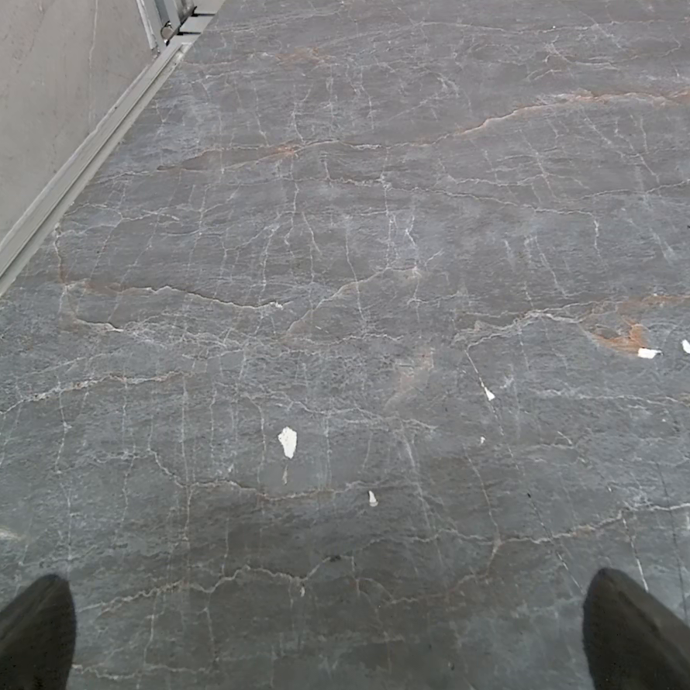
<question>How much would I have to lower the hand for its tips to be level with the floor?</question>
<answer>2.3 in.</answer>
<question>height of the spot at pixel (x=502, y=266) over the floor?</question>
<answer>0.0 in.</answer>
